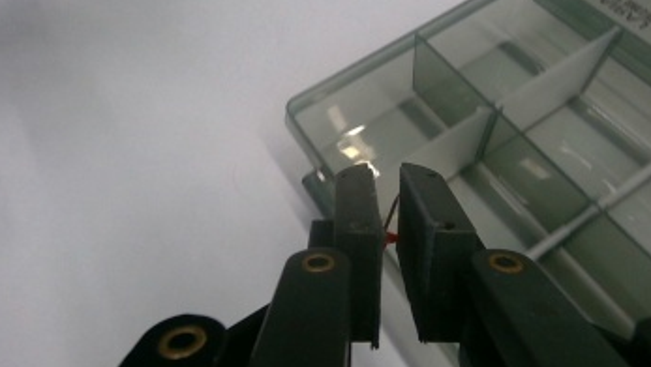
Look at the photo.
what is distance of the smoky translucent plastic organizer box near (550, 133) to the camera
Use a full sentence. Relative to the camera, the smoky translucent plastic organizer box near (550, 133) sits at a depth of 7.2 inches.
